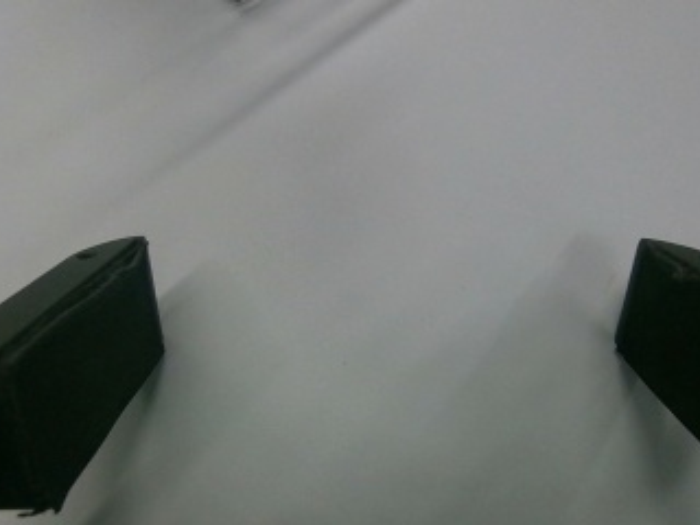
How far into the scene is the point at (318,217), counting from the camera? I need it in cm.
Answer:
10.9 centimetres
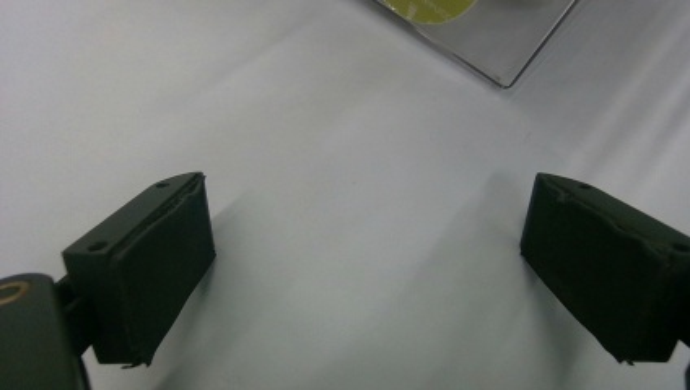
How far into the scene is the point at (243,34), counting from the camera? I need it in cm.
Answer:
13.5 centimetres
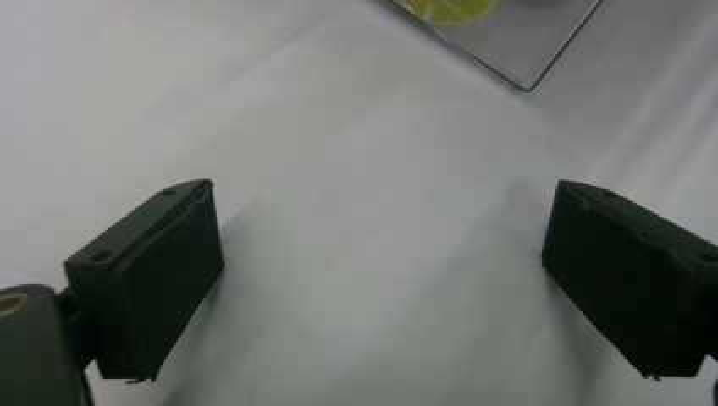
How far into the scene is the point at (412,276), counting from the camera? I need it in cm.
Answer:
9.8 centimetres
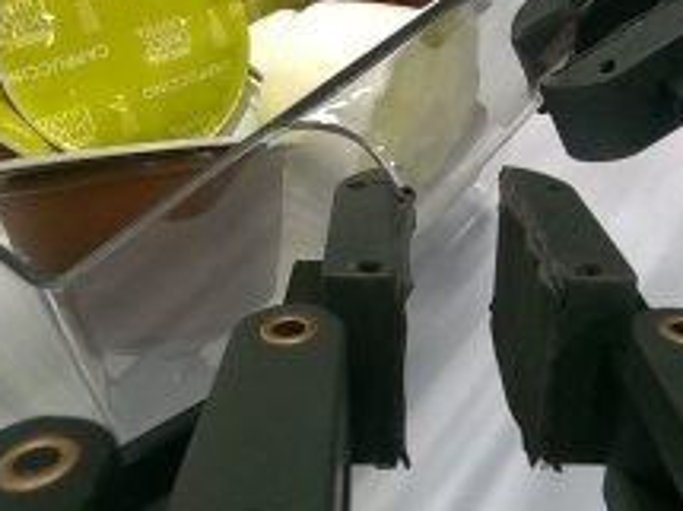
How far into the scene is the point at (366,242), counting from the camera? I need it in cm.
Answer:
7.8 centimetres
